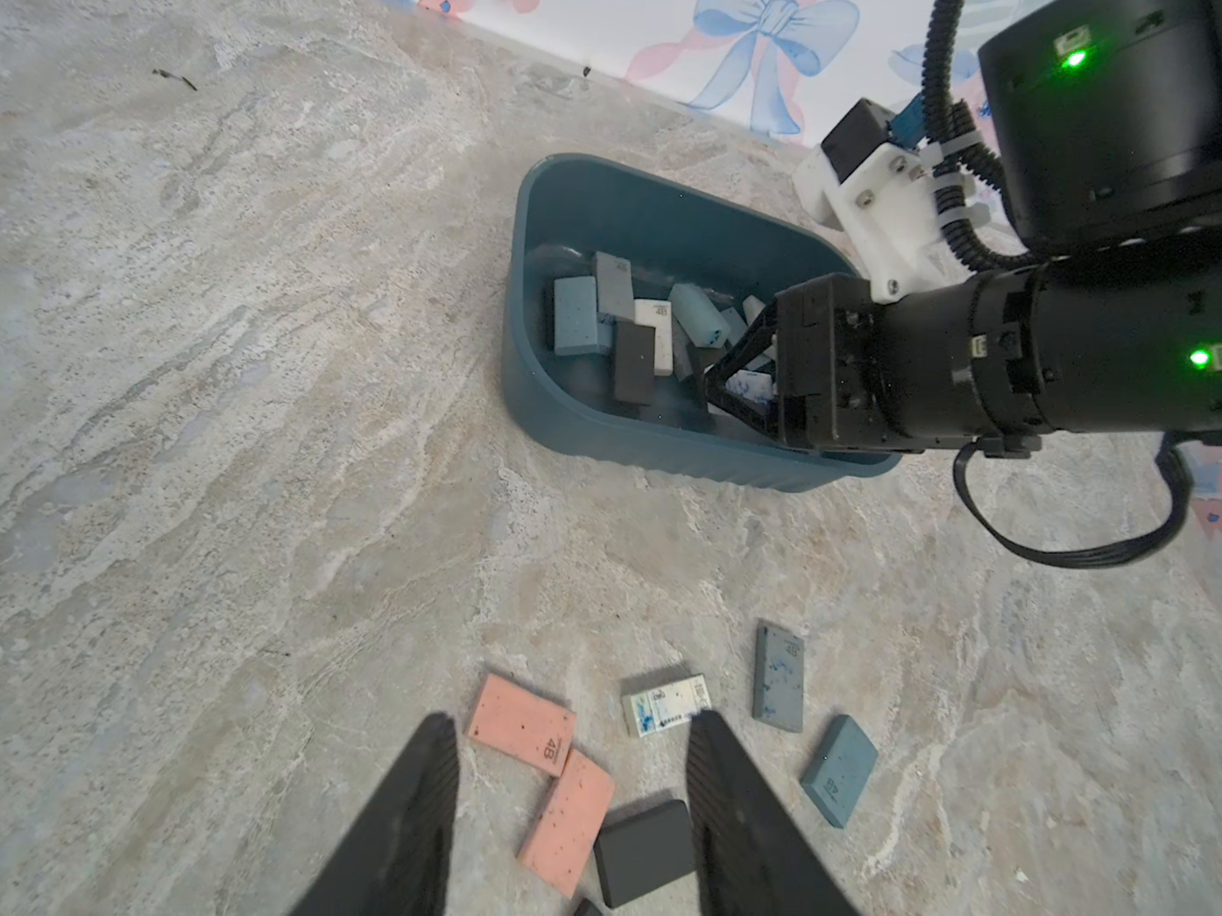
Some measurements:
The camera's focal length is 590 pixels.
Q1. If the screen darkens row by row starting at the bottom, which of the pink eraser at pixel (521, 724) or the black eraser at pixel (632, 344) goes dark first?
A1. the pink eraser

Q2. In a NumPy image array indexed as img[row, col] with row 0 at the top, is the row index of the white eraser at pixel (655, 709) larger than that of the black eraser at pixel (632, 344)?
A2. yes

Q3. Suppose the robot is aiming for the pink eraser at pixel (521, 724) but is positioned above the dark grey eraser at pixel (778, 672) by mistake. To fix this, should it move left or right?
A3. left

